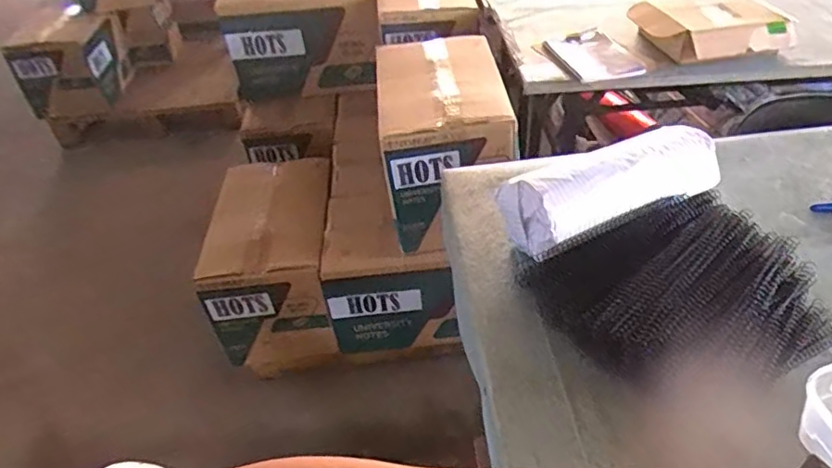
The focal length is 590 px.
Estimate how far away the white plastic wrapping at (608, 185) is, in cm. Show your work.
Endpoints: (504, 227), (713, 139)
Physical size ≈ 26.6 cm
Size in pixels = sqrt((713 - 504)^2 + (227 - 139)^2) = 227 px
Distance from the camera = focal length * physical size / size in pixels = 590 * 26.6 / 227 = 69.1 cm
